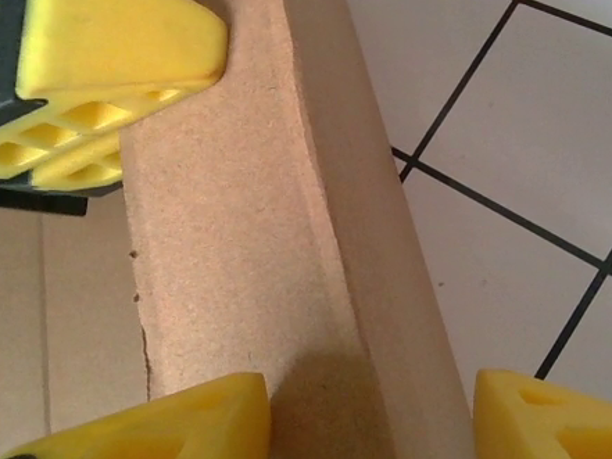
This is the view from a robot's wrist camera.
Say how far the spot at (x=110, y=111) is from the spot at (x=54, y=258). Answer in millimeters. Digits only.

231

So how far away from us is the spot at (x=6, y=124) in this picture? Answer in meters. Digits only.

0.11

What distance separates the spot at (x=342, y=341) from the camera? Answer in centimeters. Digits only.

9

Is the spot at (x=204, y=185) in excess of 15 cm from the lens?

Nope

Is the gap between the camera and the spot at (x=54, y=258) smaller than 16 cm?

Nope

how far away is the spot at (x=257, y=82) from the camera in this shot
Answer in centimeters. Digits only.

11

